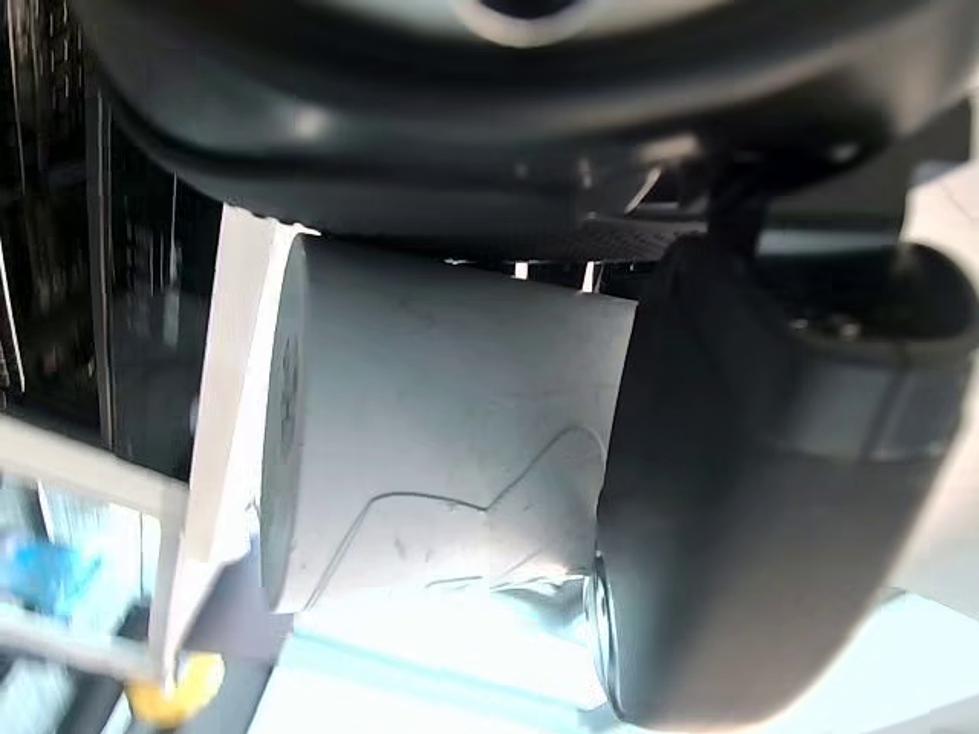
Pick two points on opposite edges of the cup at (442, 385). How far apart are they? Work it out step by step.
Real size ≈ 5.2 cm
Endpoints: (407, 585), (464, 267)
Size in the image = √((464 − 407)² + (585 − 267)²) = 323 px
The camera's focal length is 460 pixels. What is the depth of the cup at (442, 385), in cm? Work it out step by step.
Distance = focal length × real size / size in the image = 460 × 5.2 / 323 = 7.4 cm
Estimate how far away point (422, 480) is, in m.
0.070
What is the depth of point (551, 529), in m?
0.076
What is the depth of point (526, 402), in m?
0.075
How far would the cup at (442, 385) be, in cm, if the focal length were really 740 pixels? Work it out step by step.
Distance = focal length × real size / size in the image = 740 × 5.2 / 323 = 11.9 cm
